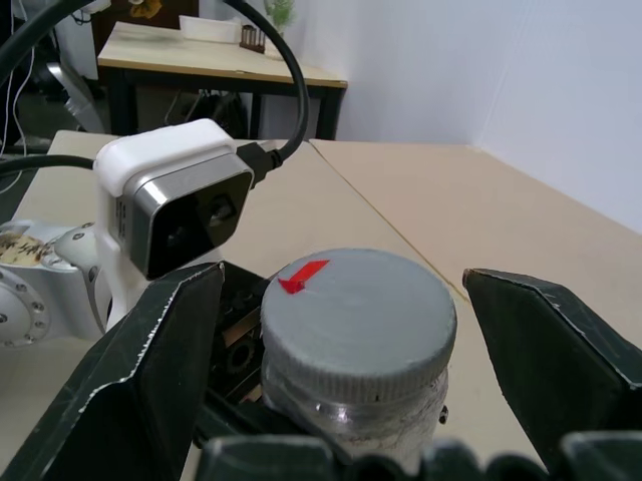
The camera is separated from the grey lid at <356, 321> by 8.2 centimetres.
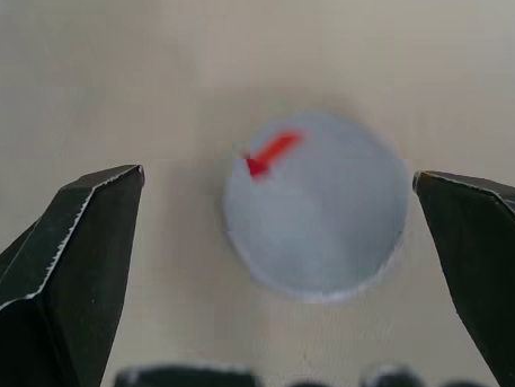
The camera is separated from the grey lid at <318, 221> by 11.4 centimetres.
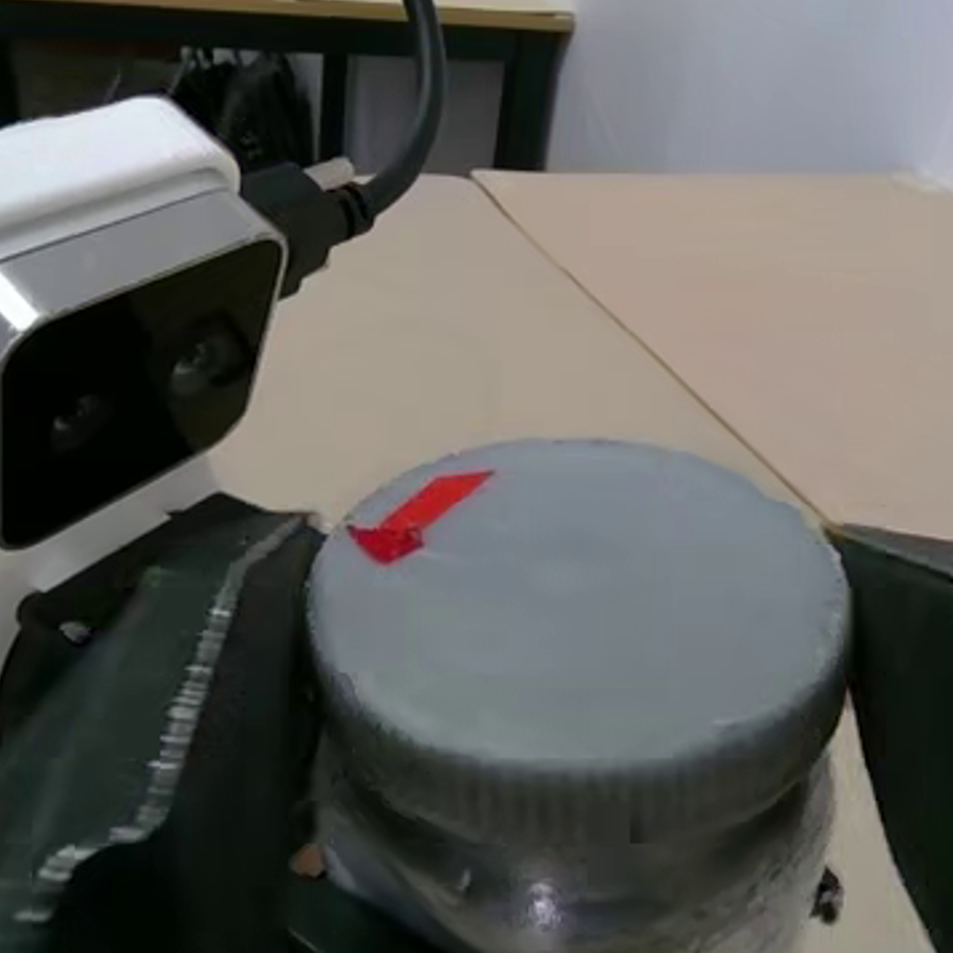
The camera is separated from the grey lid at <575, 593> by 8.9 centimetres.
